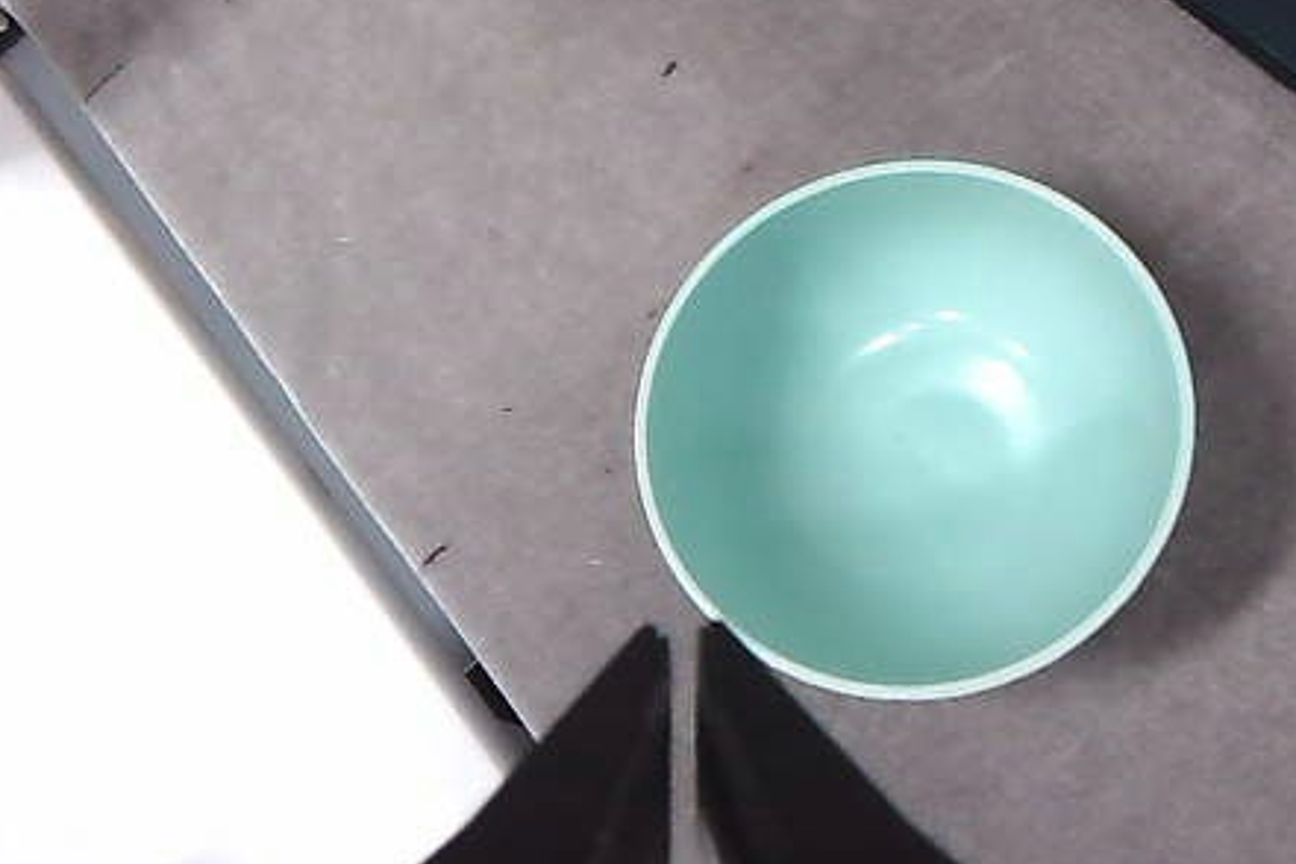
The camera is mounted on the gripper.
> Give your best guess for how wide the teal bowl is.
111 mm
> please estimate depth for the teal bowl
330 mm
